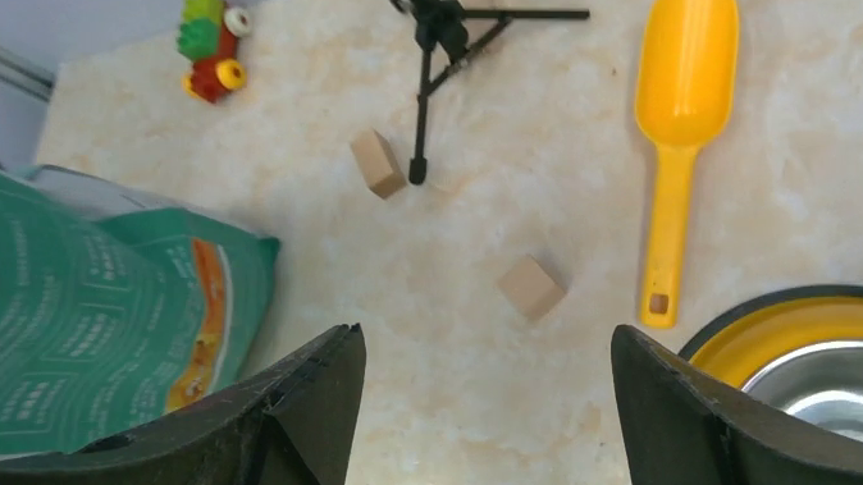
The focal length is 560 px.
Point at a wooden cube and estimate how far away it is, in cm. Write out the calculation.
Position in the image: (533, 292)
Opposite edges: (512, 269), (551, 308)
Size in pixels = √((551 - 512)² + (308 - 269)²) = 55 px
Actual size ≈ 3.7 cm
Distance = focal length × actual size / size in pixels = 560 × 3.7 / 55 = 37.7 cm
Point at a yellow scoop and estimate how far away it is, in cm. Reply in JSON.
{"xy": [692, 30], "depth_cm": 34.8}
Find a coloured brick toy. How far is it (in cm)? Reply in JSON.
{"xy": [217, 23], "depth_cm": 55.6}
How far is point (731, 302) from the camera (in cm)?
34.6
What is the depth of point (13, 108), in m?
0.70
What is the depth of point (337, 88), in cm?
51.7
